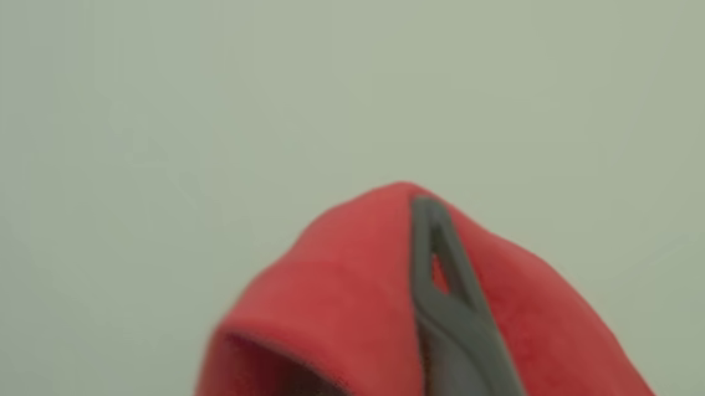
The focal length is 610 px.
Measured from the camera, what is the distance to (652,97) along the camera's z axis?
555 millimetres

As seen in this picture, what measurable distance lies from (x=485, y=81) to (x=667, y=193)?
20.8cm

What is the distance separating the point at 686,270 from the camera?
23.00 inches

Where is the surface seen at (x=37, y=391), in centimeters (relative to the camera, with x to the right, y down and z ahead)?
(-30.1, 18.6, 59.0)

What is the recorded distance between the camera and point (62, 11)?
20.60 inches

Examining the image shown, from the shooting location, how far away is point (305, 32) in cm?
53.6

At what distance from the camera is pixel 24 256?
1.848 ft

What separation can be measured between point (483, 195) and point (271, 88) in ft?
0.71

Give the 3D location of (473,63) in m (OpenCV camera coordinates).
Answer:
(0.110, -0.122, 0.546)

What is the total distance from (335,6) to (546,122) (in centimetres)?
21.8

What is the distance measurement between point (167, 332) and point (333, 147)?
9.33 inches

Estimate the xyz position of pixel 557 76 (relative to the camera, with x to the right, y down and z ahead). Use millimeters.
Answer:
(188, -112, 550)

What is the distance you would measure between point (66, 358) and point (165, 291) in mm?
118

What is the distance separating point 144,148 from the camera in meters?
0.55

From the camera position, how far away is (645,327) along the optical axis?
59.3cm

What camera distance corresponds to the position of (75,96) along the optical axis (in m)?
0.54

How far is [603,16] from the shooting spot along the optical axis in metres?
0.54

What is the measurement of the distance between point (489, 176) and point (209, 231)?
0.864 feet
